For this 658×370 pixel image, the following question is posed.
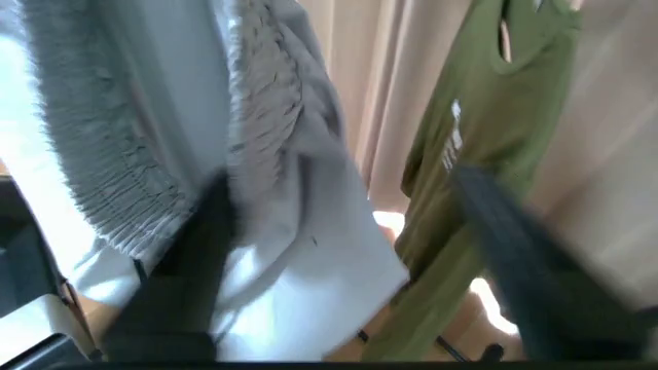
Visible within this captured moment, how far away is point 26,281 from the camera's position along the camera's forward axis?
0.362 m

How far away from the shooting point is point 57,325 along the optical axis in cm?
33.2

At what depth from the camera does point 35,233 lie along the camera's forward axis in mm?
406

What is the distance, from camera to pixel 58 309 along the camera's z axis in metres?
0.343
